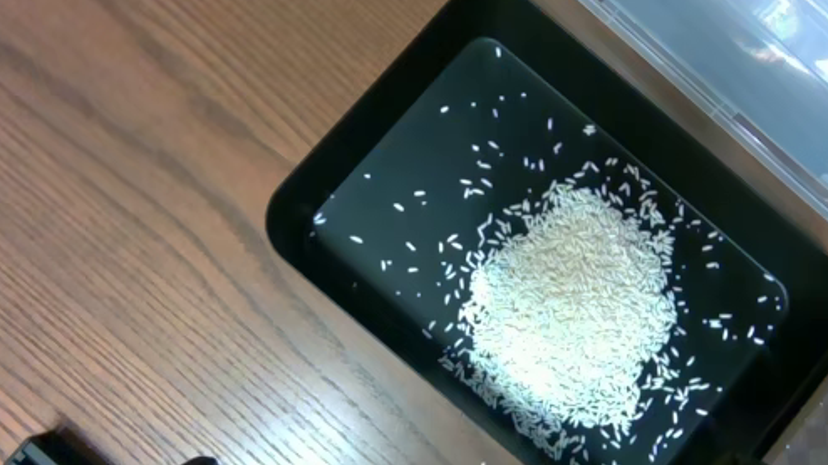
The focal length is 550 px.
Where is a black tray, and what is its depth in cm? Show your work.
Pixel: (488, 52)
Opposite edges: (453, 400), (683, 131)
Apparent span = √((683 − 453)² + (400 − 131)²) = 354 px
True span ≈ 19.6 cm
Depth = focal length × true span / apparent span = 550 × 19.6 / 354 = 30.5 cm
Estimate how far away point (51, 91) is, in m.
0.31
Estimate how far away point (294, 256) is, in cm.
30.2
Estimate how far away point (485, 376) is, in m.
0.31
